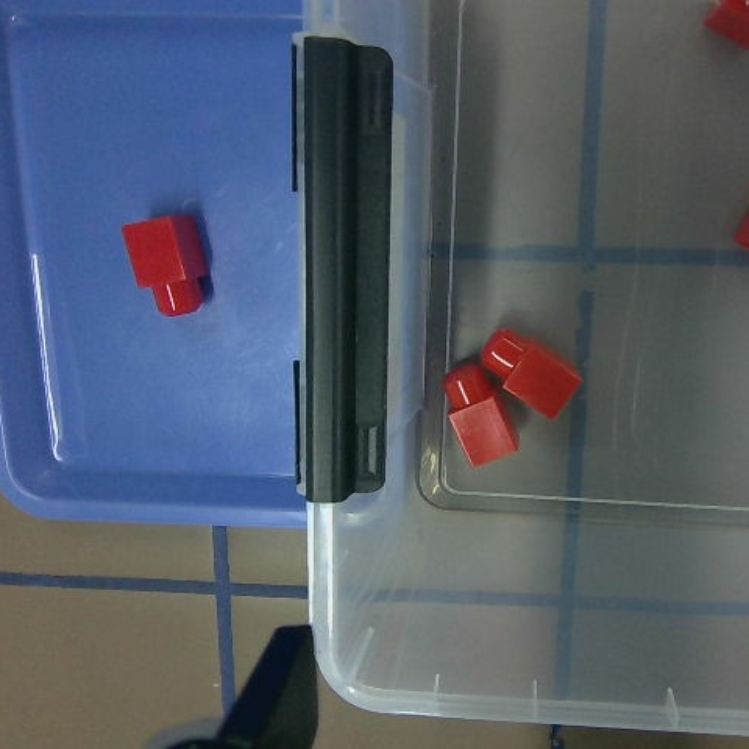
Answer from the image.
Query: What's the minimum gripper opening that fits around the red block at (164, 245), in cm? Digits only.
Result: 4.0
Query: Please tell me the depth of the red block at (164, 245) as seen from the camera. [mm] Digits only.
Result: 418
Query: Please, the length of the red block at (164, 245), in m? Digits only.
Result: 0.057
